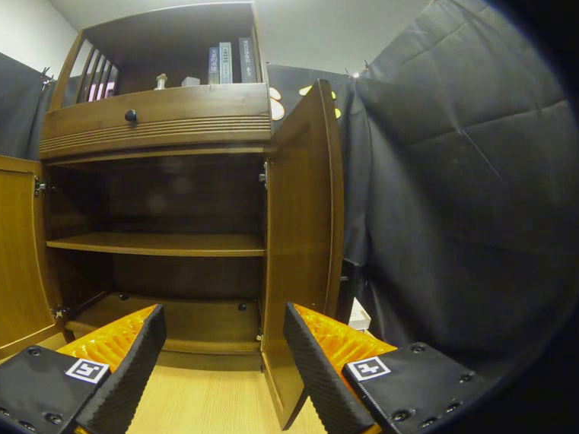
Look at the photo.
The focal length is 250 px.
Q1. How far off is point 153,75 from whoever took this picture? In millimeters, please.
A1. It's 701 mm away.

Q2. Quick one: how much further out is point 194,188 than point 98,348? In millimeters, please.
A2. Roughly 719 mm farther from the camera.

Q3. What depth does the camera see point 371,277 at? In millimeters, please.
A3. Close to 1122 mm.

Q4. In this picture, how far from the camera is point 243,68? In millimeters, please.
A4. Approximately 563 mm.

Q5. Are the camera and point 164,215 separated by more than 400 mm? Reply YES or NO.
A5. YES

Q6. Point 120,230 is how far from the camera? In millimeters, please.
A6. Depth: 727 mm.

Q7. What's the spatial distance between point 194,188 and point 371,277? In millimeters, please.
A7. They're about 923 mm apart.

